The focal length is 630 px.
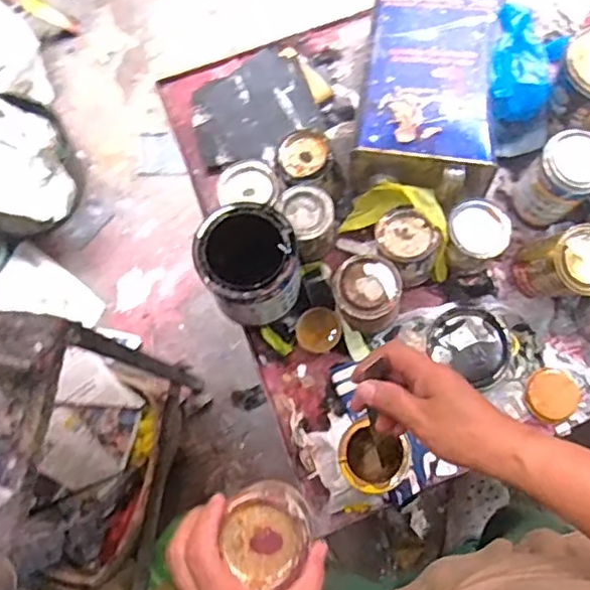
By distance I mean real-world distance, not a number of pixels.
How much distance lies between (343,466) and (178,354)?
33.97 inches

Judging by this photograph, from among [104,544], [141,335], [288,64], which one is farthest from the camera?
[141,335]

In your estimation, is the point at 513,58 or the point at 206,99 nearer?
the point at 513,58

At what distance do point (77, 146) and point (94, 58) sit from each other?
0.240 meters

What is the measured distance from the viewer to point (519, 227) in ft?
2.462

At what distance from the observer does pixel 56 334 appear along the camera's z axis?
779 millimetres

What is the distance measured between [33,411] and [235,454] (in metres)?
0.743

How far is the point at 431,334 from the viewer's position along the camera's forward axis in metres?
0.726

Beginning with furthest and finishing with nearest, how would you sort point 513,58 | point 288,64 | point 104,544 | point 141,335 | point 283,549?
point 141,335 > point 104,544 > point 288,64 > point 513,58 > point 283,549

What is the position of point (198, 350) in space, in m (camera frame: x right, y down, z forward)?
(-0.211, 0.122, 1.450)

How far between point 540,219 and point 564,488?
37.6 centimetres

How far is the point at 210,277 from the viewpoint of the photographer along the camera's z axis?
0.635 meters

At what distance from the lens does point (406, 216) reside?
0.714 metres

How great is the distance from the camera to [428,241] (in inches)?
27.75

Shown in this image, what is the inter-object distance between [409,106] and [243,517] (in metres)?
0.455

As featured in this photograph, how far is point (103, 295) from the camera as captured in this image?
4.933 feet

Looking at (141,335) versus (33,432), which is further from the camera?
(141,335)

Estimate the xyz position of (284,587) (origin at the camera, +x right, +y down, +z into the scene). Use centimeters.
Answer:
(-0.6, 20.6, 46.2)

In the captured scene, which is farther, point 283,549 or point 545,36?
point 545,36

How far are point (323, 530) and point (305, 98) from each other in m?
0.511

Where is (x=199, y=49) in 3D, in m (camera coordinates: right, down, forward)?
(-0.236, -0.618, 1.579)

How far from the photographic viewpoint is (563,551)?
1.747 feet

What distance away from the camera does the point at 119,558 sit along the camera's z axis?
1.171 meters
